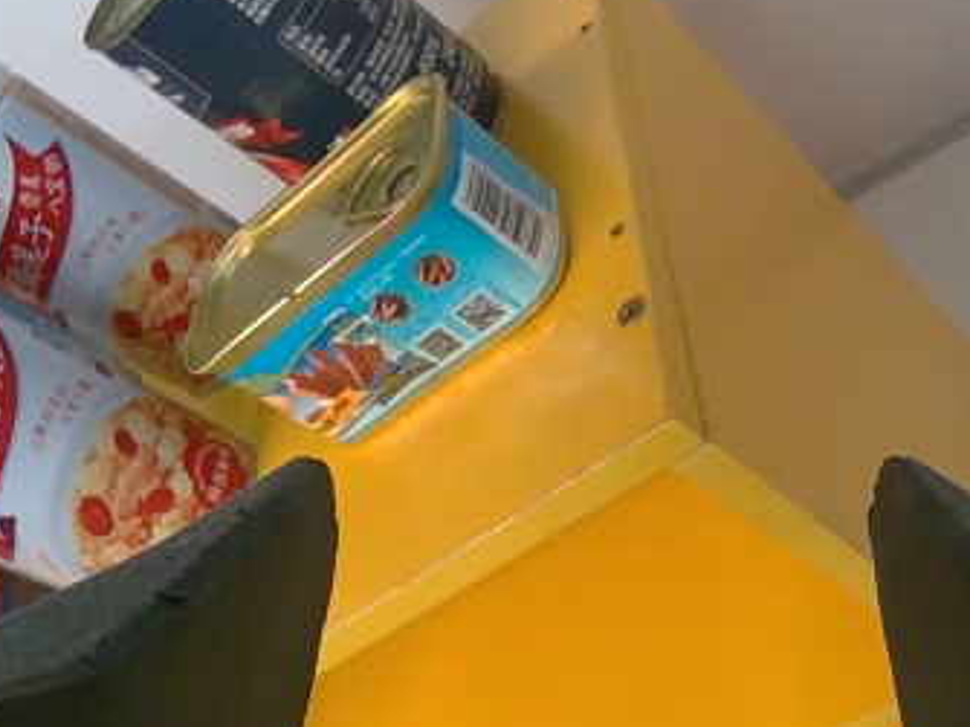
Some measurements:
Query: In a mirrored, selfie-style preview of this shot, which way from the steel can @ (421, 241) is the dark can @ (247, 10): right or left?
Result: right
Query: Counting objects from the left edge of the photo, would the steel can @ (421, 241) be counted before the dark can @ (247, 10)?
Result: no
